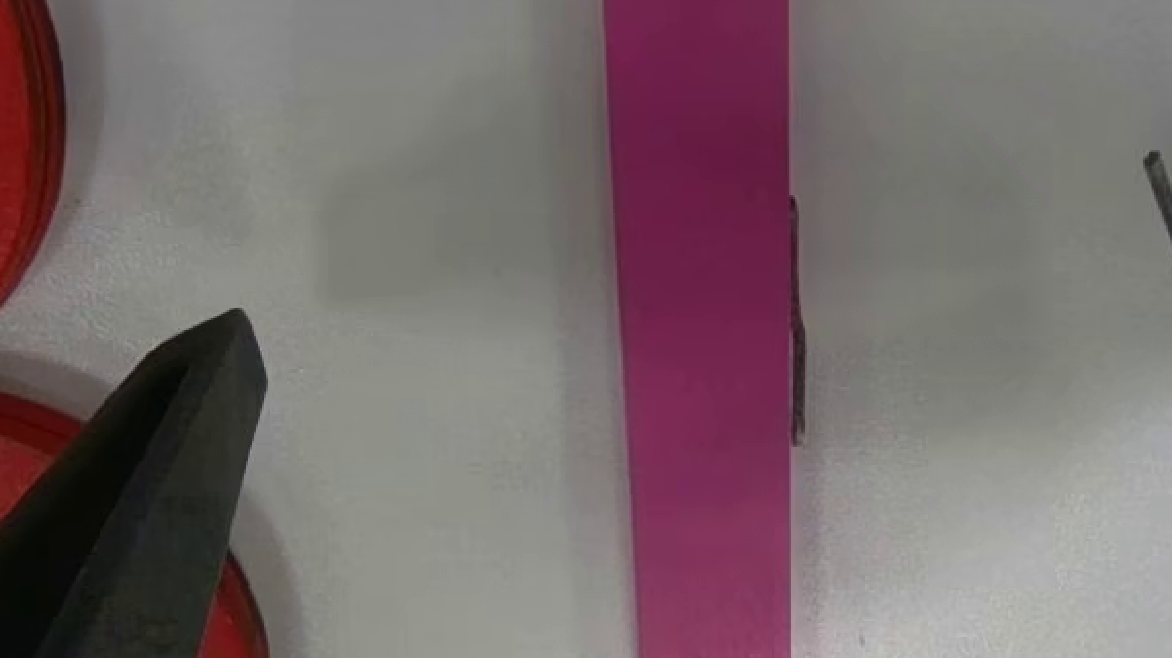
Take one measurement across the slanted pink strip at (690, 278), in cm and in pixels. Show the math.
Physical size ≈ 1.8 cm
Endpoints: (615, 280), (793, 276)
Size in pixels = √((793 - 615)² + (280 - 276)²) = 178 px
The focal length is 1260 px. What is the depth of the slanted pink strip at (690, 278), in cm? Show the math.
Depth = focal length · physical size / size in pixels = 1260 · 1.8 / 178 = 12.7 cm
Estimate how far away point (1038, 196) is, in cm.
13.6
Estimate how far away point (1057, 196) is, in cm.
13.6
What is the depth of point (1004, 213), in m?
0.136
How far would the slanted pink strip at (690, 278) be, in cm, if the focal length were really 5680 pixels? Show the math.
Depth = focal length · physical size / size in pixels = 5680 · 1.8 / 178 = 57.4 cm
